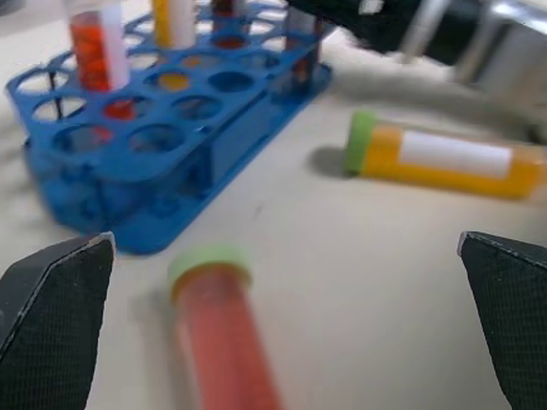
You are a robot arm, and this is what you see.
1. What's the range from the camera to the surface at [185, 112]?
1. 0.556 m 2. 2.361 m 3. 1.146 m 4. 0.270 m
4. 0.270 m
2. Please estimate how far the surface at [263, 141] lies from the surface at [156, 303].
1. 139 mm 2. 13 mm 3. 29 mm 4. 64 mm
1. 139 mm
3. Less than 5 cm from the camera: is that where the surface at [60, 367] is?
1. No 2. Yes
1. No
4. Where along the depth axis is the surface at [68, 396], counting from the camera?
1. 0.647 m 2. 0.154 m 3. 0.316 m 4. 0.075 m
4. 0.075 m
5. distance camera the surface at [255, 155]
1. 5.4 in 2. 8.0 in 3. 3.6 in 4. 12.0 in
4. 12.0 in
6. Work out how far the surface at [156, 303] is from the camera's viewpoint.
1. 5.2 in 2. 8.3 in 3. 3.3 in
2. 8.3 in
